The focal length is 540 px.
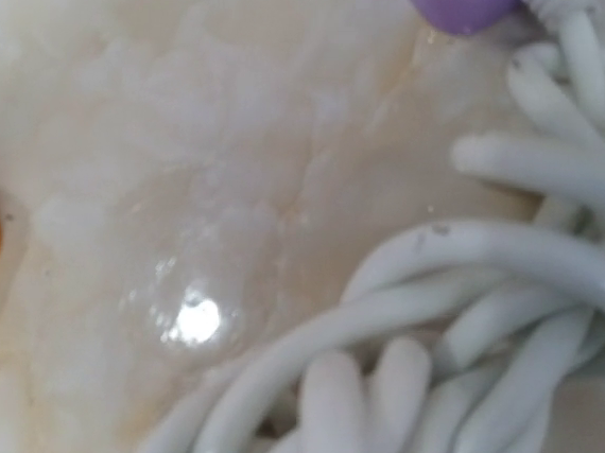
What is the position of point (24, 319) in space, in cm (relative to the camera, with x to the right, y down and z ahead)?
(-7.0, 2.3, 12.5)

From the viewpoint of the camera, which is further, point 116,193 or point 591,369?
point 116,193

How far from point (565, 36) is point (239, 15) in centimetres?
7.4

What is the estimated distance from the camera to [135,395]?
0.389ft

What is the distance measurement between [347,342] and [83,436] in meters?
0.072

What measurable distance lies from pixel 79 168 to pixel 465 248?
93 millimetres

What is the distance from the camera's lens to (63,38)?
5.22 inches

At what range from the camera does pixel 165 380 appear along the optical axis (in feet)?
0.387

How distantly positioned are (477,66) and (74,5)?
105mm

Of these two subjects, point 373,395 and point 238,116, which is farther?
point 238,116

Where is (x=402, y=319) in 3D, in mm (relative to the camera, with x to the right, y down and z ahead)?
(18, 16, 93)

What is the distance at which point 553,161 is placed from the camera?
0.086 meters

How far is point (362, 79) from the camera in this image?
0.389ft

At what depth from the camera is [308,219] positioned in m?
0.117

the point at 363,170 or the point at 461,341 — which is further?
the point at 363,170

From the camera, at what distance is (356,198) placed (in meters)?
0.116

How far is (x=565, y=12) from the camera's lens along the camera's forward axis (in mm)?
98

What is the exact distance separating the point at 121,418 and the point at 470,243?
0.287ft

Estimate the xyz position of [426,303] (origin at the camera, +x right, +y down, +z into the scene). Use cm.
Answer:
(2.2, 1.3, 9.3)

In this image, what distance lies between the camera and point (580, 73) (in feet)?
0.318
